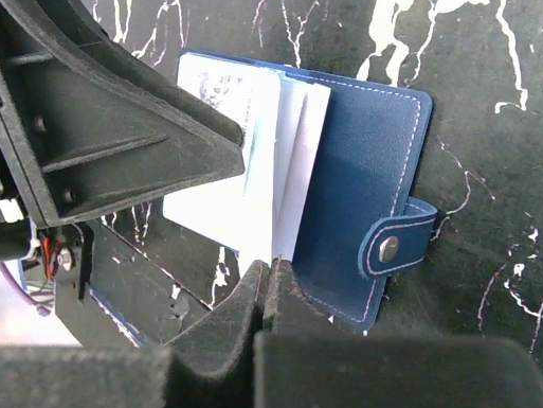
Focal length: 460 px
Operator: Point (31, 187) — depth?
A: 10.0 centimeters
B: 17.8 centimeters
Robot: B
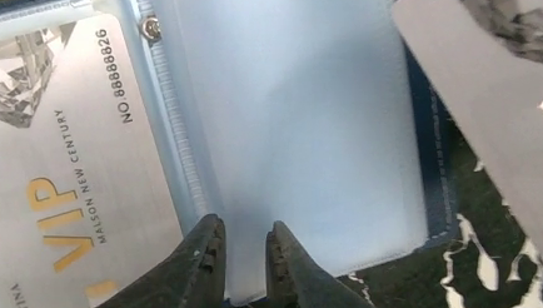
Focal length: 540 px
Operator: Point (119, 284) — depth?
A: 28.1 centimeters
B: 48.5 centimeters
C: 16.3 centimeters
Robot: C
